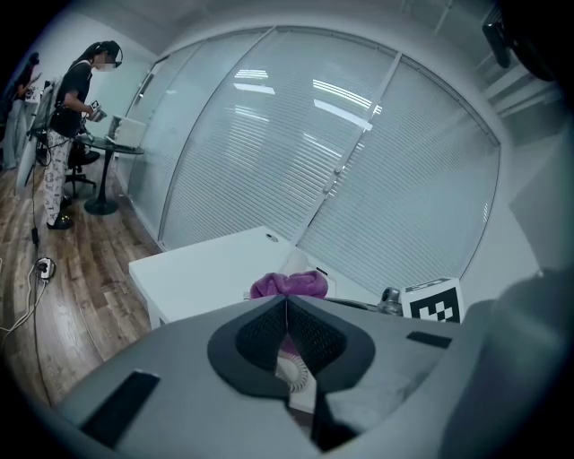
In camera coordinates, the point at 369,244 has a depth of 636 mm.
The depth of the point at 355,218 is 641 mm.
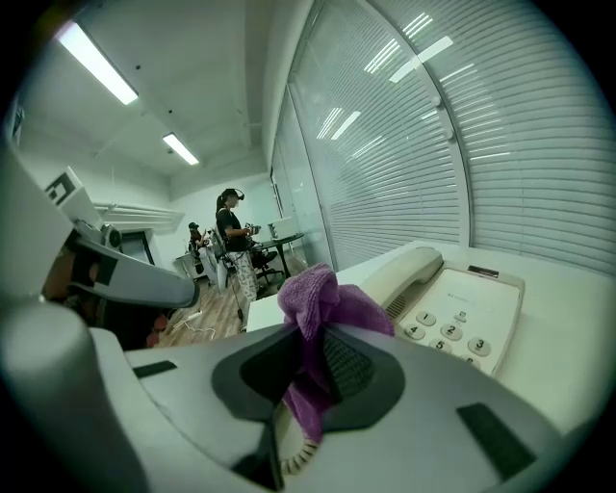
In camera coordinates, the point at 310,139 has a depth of 1059 mm.
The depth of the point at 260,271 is 2998 mm.
